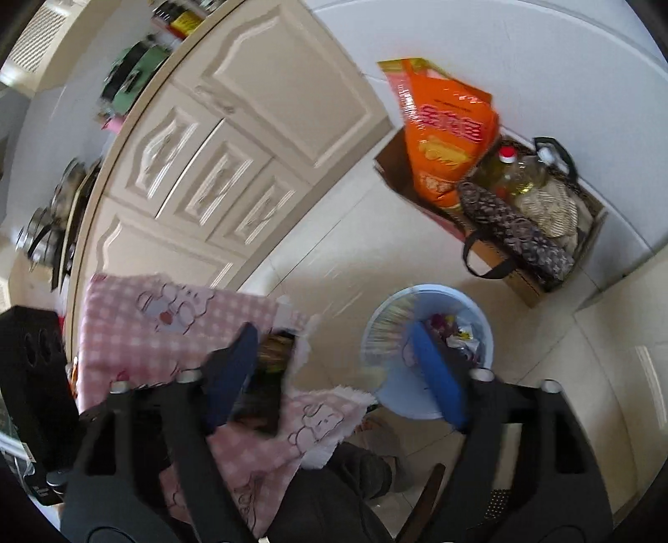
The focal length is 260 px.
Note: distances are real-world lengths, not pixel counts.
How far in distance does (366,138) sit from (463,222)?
64.0 cm

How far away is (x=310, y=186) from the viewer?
96.2 cm

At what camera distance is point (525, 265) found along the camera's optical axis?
13.98 inches

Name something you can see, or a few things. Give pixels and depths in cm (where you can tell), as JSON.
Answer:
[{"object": "pale wrapper", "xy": [386, 334], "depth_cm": 52.3}, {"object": "bin", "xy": [480, 330]}]

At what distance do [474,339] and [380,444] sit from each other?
1.360 feet

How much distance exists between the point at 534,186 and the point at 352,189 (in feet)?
2.278

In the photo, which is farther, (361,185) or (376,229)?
(361,185)

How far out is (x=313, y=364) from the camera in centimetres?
82.6

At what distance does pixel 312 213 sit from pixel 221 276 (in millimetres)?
483

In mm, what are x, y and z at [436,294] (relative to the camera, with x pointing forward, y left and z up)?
(453, -188, -68)

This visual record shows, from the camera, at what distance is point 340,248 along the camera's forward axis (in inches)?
36.08

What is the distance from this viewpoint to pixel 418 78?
1.448 ft

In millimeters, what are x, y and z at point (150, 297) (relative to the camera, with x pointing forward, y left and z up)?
(282, 256, -54)

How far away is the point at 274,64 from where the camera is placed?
574 mm

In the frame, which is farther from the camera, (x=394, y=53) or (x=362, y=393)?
(x=394, y=53)

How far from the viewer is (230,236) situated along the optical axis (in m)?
0.928

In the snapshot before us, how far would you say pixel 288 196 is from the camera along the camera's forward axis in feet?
3.097

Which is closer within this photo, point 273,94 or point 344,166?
point 273,94
